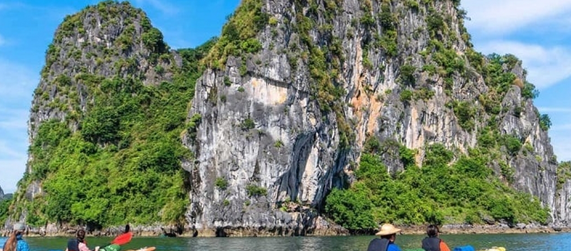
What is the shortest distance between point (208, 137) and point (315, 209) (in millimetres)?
11448

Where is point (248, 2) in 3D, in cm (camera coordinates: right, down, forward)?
(-354, -1187, 6111)

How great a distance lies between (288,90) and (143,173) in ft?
64.3

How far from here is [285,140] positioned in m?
53.9

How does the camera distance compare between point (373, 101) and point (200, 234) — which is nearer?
point (200, 234)

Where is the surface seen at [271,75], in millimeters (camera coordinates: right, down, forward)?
(-1197, -4376, 55344)

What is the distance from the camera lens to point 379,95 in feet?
241

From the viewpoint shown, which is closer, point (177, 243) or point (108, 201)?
point (177, 243)

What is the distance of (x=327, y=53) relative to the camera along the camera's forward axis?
65.8 m

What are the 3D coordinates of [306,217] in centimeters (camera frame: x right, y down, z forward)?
(187, 803, 5562)

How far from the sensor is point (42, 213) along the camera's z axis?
223 ft

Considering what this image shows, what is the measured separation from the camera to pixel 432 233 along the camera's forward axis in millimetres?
20243

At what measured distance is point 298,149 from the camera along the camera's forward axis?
181 ft

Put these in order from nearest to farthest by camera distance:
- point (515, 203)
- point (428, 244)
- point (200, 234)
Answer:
1. point (428, 244)
2. point (200, 234)
3. point (515, 203)

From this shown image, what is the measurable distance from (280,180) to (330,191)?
851cm

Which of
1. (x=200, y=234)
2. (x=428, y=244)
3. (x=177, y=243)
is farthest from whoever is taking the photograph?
(x=200, y=234)

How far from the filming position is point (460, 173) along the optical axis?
7359 centimetres

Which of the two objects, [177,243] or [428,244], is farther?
[177,243]

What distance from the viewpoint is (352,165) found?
66.4 m

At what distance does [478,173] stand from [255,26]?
111ft

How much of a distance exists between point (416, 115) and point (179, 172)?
29.2 metres

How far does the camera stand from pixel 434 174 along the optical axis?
7196 centimetres

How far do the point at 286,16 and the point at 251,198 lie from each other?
17.8 meters
